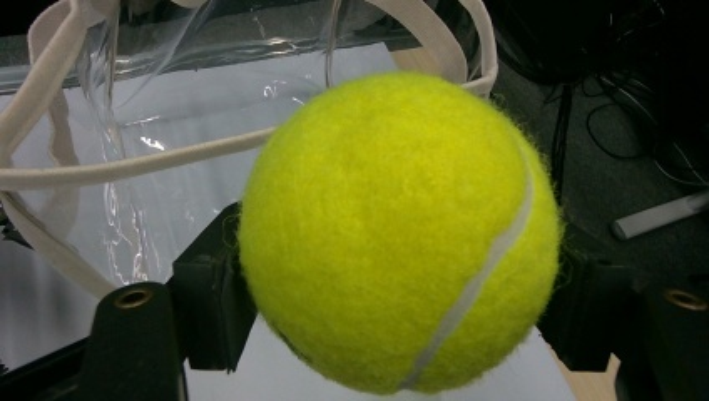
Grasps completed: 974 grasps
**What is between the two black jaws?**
A tennis ball is between the two black jaws.

**Let me know whether the ball at (x=400, y=229) is farther from the camera than 8.8 centimetres. Write 1 for yes and 0 for no.**
0

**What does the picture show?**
A gripper holds a yellow-green tennis ball in front of a clear plastic item with cream straps, with dark flooring and cables in the background.

**From where this photo was taken, how far away is pixel (x=206, y=244)?**
7.6 centimetres

**What margin of depth does pixel (x=706, y=171) have over pixel (x=542, y=356)?**
105.8 centimetres

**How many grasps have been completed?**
974 grasps have been completed.

**Estimate the real-world distance between pixel (x=121, y=172) and the ball at (x=400, y=229).**
12.6 centimetres

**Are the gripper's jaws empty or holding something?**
They are holding something.

